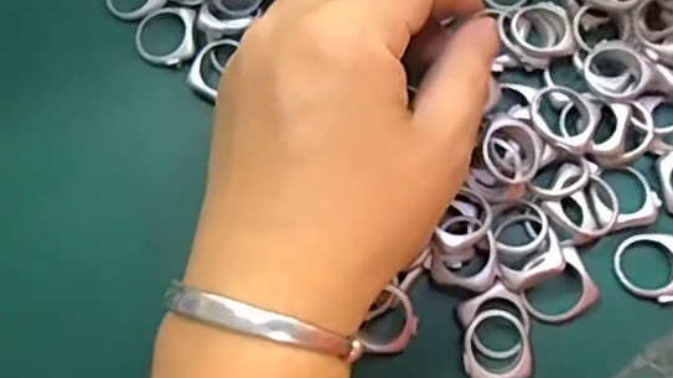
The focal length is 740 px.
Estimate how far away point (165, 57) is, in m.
0.267
